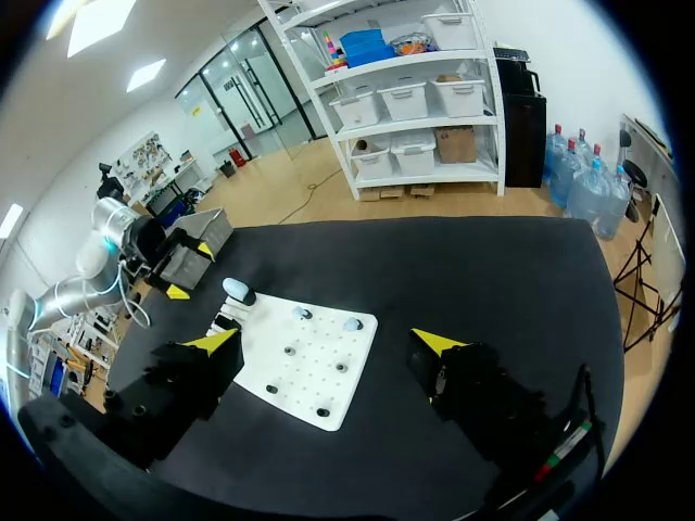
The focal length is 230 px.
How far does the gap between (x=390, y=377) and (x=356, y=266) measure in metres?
0.18

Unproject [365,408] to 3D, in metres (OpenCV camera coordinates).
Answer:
(0.036, 0.176, 0.215)

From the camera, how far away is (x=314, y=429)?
215mm

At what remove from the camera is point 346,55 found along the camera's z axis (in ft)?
3.20

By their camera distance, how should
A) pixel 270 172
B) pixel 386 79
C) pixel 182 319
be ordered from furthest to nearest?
pixel 270 172 → pixel 386 79 → pixel 182 319

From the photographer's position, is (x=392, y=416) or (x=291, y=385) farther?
(x=291, y=385)

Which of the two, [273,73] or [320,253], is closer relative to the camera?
[320,253]

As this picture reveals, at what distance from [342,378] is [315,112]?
3.58m

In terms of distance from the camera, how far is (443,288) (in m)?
0.28

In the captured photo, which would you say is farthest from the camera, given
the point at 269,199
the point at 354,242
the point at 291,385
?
the point at 269,199

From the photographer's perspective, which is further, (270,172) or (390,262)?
(270,172)

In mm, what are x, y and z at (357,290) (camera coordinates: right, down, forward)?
(35, 54, 334)

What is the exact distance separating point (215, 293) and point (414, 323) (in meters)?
0.41

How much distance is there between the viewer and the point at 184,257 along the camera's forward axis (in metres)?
0.47

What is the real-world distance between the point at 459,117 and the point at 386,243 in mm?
1175

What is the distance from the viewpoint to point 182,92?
289.5 cm

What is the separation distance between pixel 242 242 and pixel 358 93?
1240mm

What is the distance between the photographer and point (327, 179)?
2246 millimetres

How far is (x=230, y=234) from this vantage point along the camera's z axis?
61.2 centimetres

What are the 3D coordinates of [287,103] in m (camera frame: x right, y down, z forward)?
(-0.707, -2.279, 2.909)

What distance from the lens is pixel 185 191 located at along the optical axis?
3394 mm

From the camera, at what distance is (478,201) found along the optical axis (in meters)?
1.31

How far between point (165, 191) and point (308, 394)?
156.01 inches
